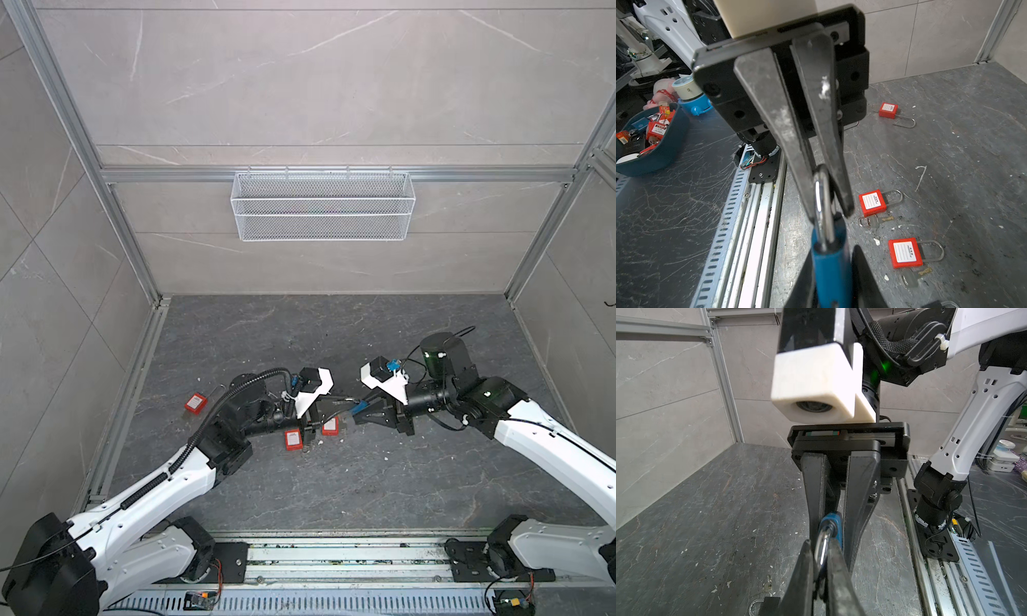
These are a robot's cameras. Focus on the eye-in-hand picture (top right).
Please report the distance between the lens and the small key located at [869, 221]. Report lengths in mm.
339 mm
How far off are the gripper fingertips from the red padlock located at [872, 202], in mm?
262 mm
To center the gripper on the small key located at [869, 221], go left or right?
right
